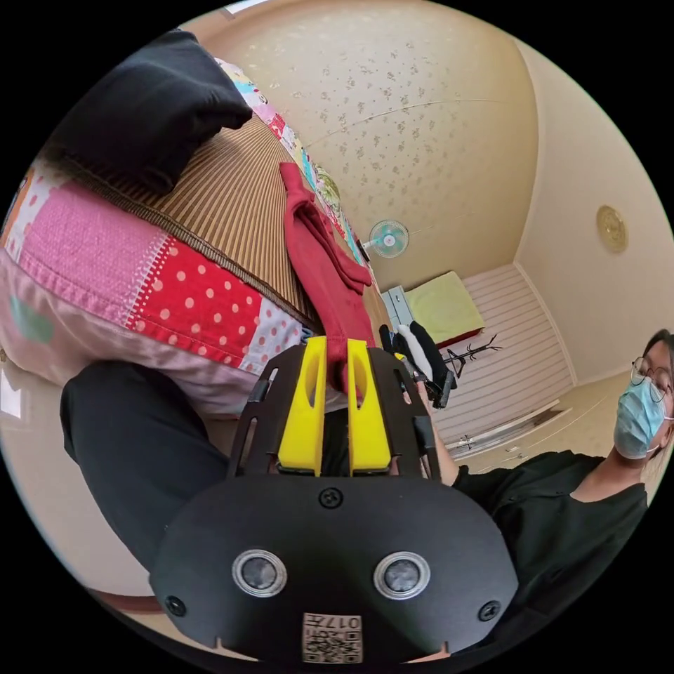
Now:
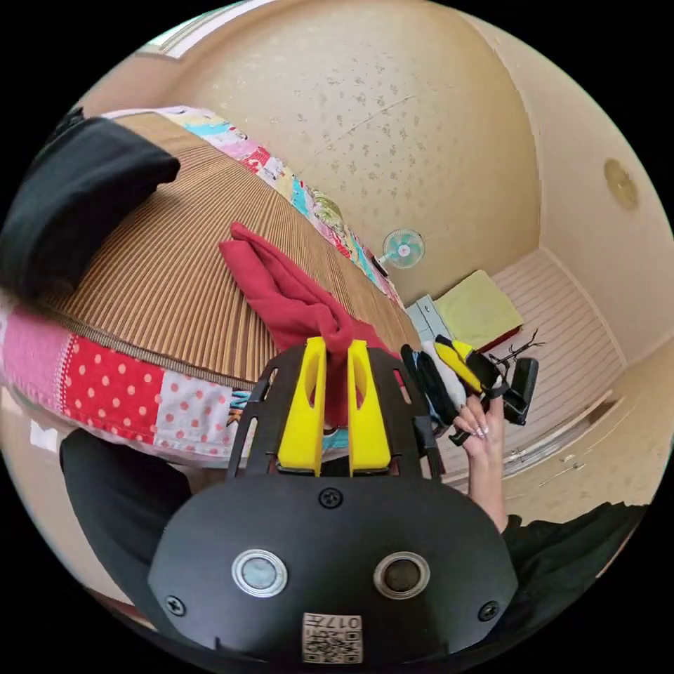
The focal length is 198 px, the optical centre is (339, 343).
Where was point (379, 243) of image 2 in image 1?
[367, 229]
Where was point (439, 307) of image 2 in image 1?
[409, 299]
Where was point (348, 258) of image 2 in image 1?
[343, 237]
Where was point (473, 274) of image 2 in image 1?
[446, 274]
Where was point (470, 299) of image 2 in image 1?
[438, 296]
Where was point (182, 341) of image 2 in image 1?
[271, 275]
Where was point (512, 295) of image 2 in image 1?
[478, 300]
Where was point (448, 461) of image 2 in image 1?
hidden
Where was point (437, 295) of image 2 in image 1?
[409, 288]
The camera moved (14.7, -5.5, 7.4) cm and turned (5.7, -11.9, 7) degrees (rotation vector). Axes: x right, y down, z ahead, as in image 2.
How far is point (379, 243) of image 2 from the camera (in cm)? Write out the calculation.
Same point in image 1: (367, 229)
Lens distortion: too large to triangulate
Depth by eye ≈ 193.5 cm
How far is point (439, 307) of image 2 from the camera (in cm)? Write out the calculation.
Same point in image 1: (409, 299)
Lens distortion: too large to triangulate
Depth by eye ≈ 262.4 cm
